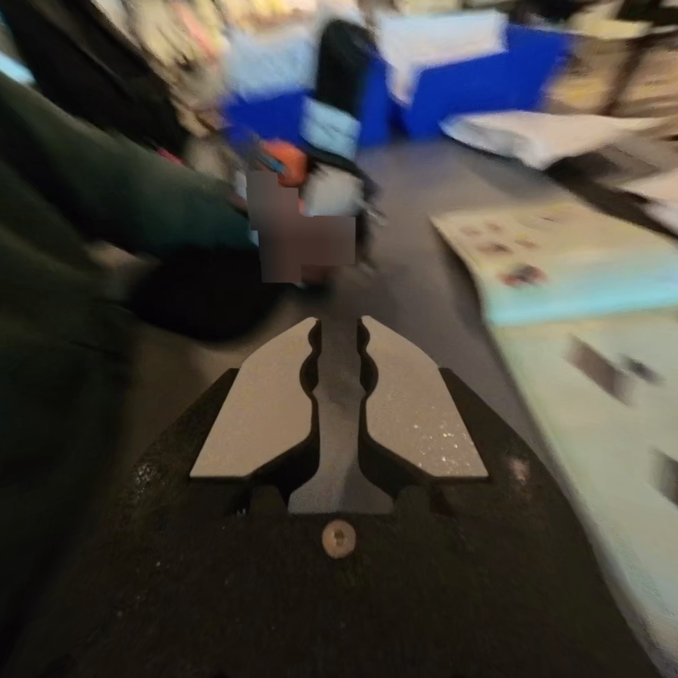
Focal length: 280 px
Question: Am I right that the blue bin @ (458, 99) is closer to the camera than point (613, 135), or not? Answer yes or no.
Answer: No.

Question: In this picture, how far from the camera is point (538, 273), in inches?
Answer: 10.1in.

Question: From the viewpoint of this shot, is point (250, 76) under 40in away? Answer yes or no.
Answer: Yes.

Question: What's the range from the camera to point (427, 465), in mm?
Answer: 65mm.

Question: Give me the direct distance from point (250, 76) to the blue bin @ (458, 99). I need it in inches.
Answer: 15.3in.

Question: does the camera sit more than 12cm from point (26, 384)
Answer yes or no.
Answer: Yes.

